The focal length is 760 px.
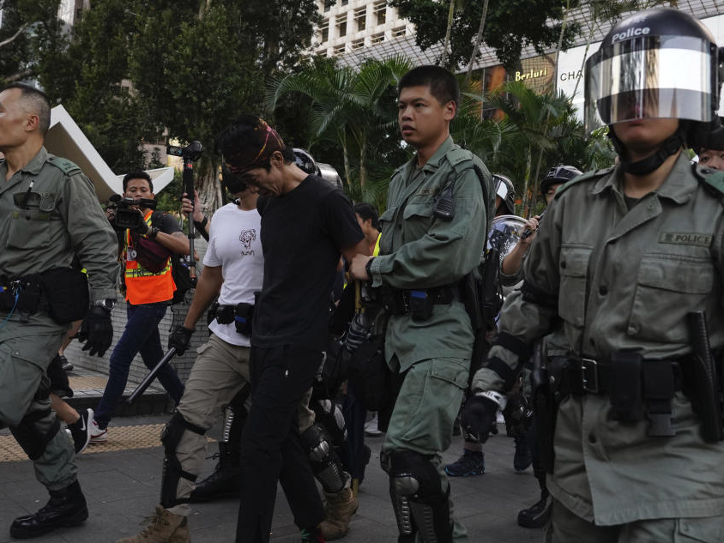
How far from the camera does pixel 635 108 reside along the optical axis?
2.10 meters

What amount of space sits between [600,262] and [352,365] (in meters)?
1.48

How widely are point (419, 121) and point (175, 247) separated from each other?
10.6ft

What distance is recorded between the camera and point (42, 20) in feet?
89.9

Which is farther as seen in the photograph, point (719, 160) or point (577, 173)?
point (577, 173)

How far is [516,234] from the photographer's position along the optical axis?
17.5 ft

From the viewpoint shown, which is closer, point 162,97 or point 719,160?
point 719,160

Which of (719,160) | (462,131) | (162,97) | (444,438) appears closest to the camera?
(444,438)

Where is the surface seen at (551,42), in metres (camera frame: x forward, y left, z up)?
(20.85, -5.23, 6.33)

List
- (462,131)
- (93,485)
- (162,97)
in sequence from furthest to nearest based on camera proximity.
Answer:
(162,97) > (462,131) > (93,485)

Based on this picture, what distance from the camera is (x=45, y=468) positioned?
3.91 metres

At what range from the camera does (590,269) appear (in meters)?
2.17

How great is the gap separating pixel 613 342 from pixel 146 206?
469 cm

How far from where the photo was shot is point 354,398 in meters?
4.51

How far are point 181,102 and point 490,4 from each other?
28.4ft

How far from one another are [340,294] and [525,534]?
171 centimetres

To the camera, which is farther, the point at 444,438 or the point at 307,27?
the point at 307,27

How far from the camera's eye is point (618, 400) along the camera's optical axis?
197 cm

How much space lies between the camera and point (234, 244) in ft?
13.6

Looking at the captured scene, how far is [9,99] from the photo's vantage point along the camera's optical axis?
396cm

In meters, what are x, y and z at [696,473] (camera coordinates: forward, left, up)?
(1.92, -0.85, -0.51)

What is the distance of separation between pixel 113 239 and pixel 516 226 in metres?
2.76

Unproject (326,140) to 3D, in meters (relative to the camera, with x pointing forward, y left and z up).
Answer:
(18.15, 0.85, 3.15)
